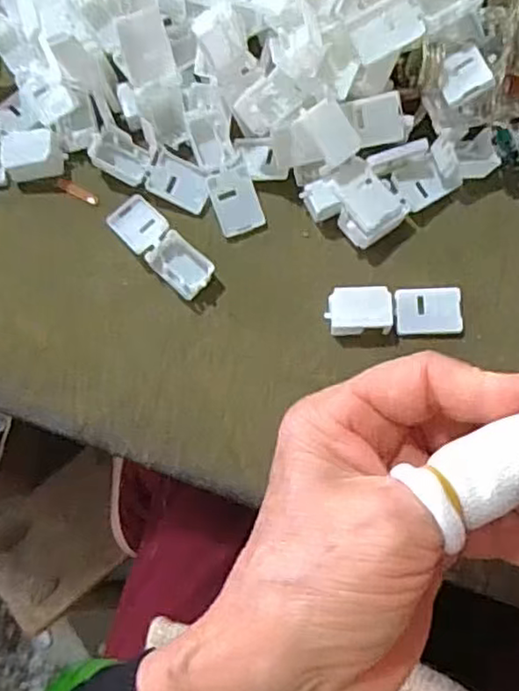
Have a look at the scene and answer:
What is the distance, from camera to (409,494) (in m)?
0.18

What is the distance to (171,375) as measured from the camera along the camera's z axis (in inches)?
10.82

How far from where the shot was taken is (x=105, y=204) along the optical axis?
0.962 feet

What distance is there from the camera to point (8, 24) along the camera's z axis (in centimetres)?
29.6

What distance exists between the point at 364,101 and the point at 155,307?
122 mm

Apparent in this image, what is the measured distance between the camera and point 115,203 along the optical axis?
0.962 ft

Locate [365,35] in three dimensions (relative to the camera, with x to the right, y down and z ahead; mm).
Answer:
(42, -122, 258)

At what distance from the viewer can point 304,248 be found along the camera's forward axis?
286 millimetres

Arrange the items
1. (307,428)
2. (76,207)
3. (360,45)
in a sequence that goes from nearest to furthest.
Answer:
(307,428), (360,45), (76,207)

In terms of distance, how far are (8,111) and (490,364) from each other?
0.24 metres

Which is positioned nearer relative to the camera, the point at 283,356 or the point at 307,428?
the point at 307,428

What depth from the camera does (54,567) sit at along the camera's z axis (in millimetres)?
726

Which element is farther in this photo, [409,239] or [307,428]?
[409,239]

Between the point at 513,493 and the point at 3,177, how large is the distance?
0.816 ft

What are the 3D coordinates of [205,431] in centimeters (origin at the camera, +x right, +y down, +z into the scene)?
(-2.2, 3.6, 26.9)

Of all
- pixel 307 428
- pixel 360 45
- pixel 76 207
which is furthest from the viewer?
pixel 76 207

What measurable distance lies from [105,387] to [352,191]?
132mm

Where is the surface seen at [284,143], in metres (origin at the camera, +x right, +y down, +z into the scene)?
(0.011, -0.085, 0.274)

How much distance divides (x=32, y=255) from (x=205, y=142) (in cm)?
9.3

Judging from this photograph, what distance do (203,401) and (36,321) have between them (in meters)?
0.08

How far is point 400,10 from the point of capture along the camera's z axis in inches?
10.15

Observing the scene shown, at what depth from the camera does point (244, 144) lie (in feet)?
0.96
